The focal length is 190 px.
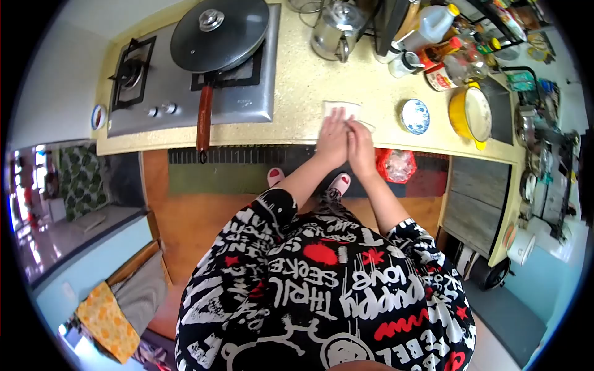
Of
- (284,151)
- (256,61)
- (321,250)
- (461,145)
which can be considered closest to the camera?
(321,250)

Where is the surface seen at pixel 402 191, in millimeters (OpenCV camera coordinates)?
(856, 121, 1488)

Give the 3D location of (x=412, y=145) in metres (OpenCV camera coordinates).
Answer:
(0.374, -0.105, 0.568)

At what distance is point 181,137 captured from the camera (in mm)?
522

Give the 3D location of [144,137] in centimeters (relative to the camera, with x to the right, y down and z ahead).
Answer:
(-58.2, -14.5, 51.1)

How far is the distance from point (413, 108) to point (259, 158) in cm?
110.8

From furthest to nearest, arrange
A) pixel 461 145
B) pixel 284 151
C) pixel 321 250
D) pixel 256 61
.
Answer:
pixel 284 151, pixel 461 145, pixel 256 61, pixel 321 250

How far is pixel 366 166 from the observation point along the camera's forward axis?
18.27 inches

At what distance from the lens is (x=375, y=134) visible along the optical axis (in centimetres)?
54.6

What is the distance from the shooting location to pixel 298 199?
1.378 feet

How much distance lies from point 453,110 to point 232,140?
78.7 centimetres

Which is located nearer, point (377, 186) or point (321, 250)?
point (321, 250)

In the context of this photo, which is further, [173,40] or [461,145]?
[461,145]

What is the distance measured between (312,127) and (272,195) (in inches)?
9.95

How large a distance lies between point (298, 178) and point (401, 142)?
37.1 centimetres

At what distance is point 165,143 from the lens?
52.6 cm

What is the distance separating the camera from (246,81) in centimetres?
49.8

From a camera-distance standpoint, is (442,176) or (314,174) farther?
(442,176)

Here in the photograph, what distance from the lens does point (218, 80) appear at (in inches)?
18.47

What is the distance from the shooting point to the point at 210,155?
54.31 inches

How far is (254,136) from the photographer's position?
0.54 meters

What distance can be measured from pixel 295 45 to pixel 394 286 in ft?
2.11

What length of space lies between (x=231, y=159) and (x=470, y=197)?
6.222 feet
